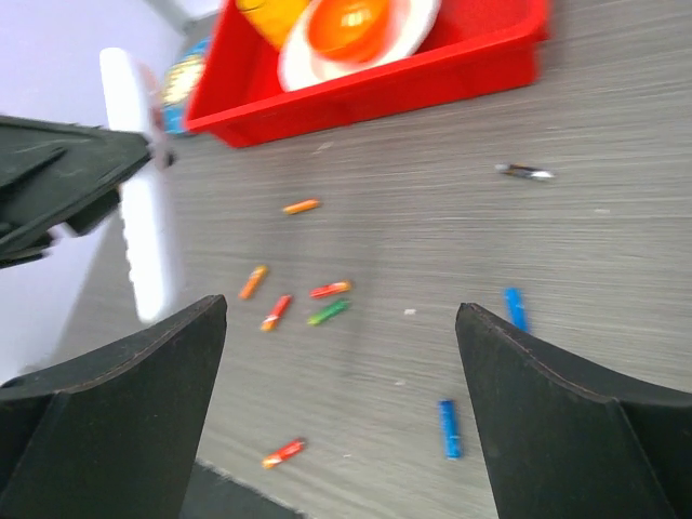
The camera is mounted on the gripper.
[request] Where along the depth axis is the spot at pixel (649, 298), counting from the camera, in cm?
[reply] 28.9 cm
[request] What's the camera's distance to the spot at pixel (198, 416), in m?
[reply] 0.125 m
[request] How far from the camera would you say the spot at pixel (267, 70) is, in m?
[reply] 0.617 m
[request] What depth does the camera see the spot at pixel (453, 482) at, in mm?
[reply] 311 mm
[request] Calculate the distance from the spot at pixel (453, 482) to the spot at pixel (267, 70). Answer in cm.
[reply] 57.1 cm
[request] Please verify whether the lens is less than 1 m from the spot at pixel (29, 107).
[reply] Yes
